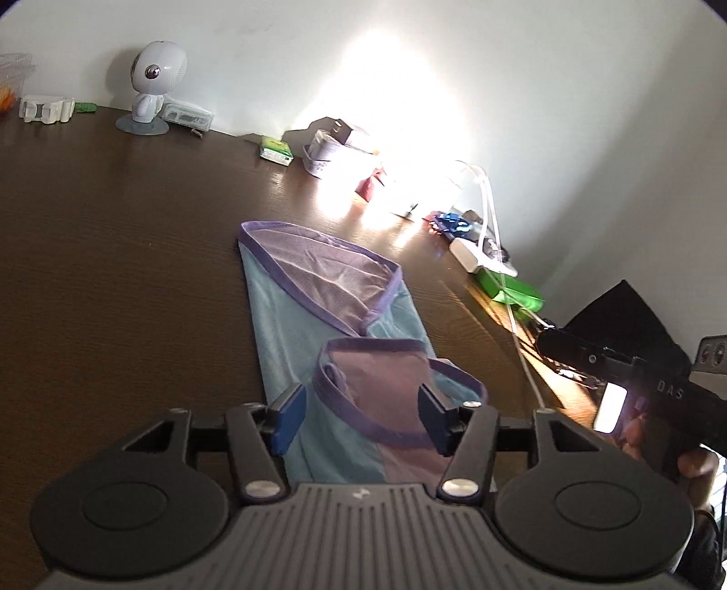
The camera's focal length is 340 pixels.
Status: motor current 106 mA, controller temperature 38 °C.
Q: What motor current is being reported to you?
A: The reported motor current is 106 mA.
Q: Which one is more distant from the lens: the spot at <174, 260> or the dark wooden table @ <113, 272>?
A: Checking the spot at <174, 260> against the dark wooden table @ <113, 272>, the farther from the camera turns out to be the spot at <174, 260>.
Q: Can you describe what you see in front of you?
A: I see a dark brown table against a pale wall, with a crumpled light blue and pinkish cloth item with purple edging lying in front of my gripper. Various small objects are gathered along the far edge of the table, near a bright glare on the wall. On the right, a hand is partly visible beside some black equipment.
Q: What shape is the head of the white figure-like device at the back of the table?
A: Round, like a ball.
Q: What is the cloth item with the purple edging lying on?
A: It is lying on the dark brown table.
